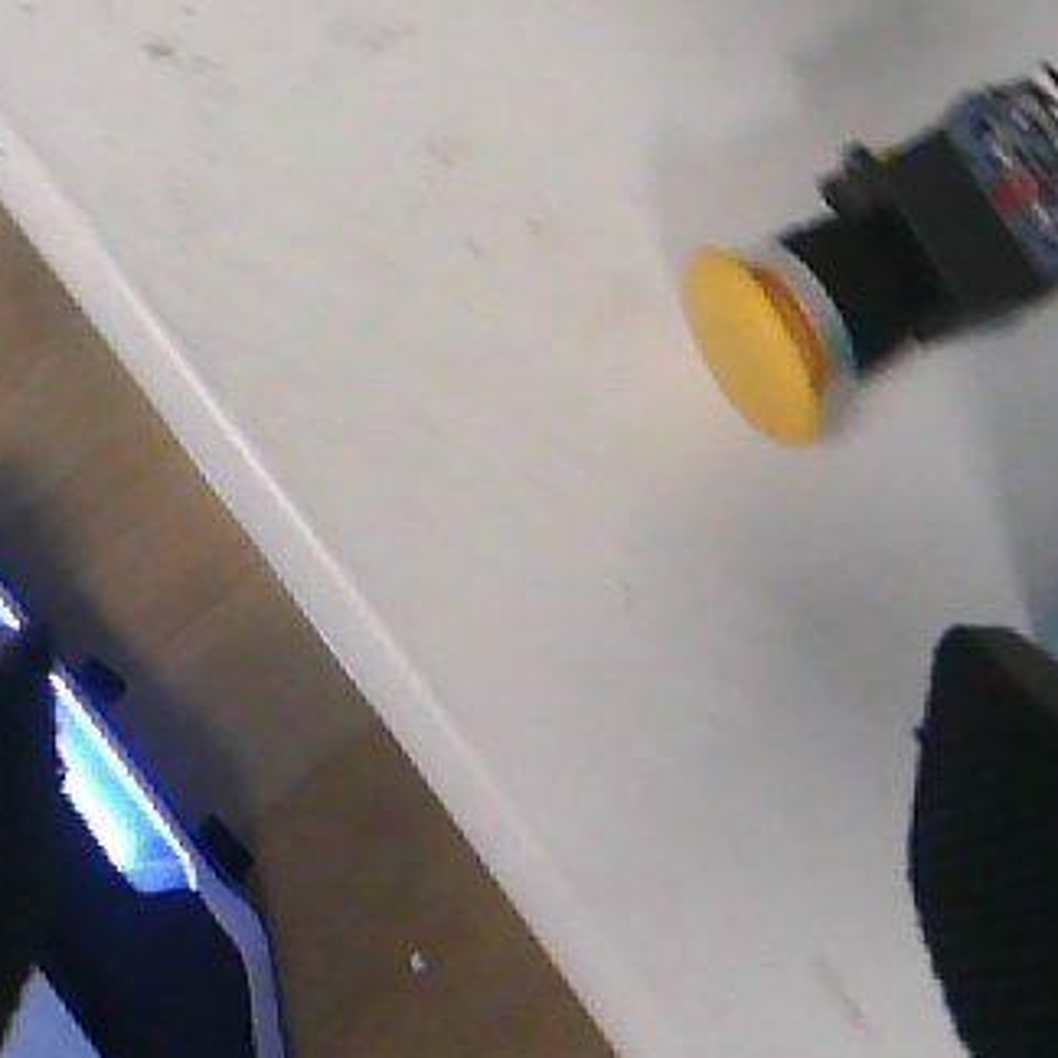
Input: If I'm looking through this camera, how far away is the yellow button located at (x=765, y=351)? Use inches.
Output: Somewhere near 11.3in.
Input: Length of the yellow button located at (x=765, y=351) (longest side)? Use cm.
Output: I'd put the yellow button located at (x=765, y=351) at 4.0cm.
